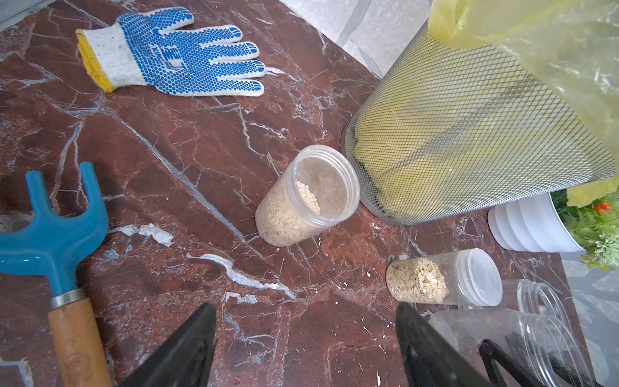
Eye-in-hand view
the jar at pixel [469, 277] left or right of hand: Right
forward distance from the gripper tips along the gripper's axis to the jar at pixel [469, 277]: 10cm
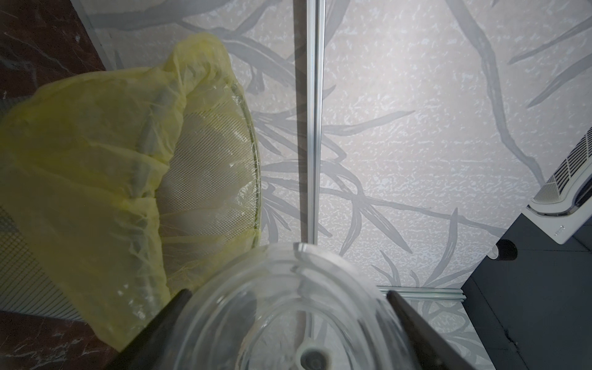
the yellow bag at pixel [89, 139] left or right of hand: Left
forward distance from the gripper tips along the gripper's axis to the yellow bag at pixel [89, 139]: 4cm
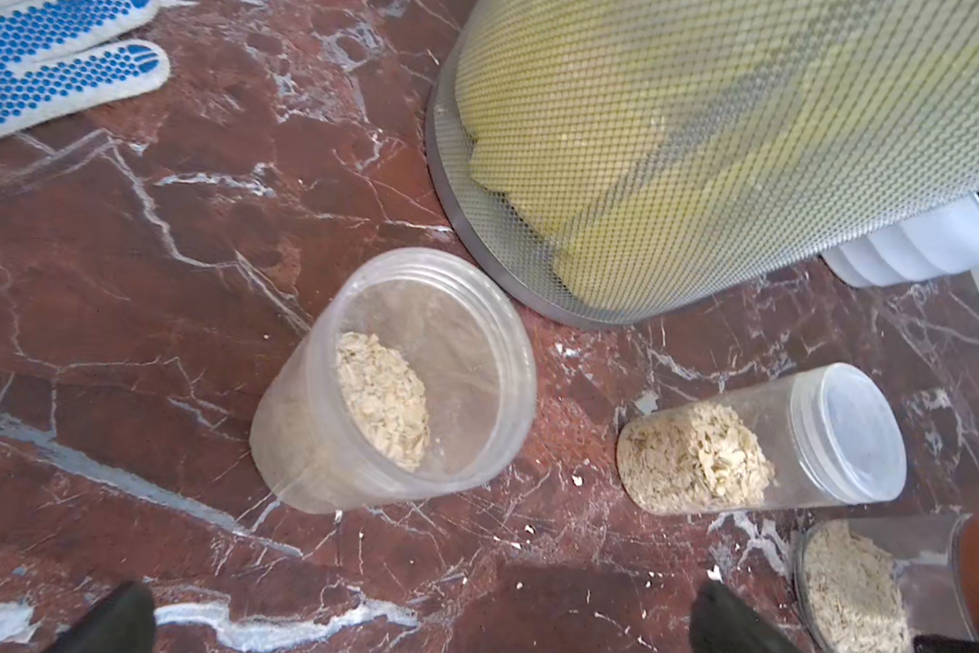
forward distance from the gripper tips along the gripper's axis to the slim jar at pixel [417, 297]: 8cm
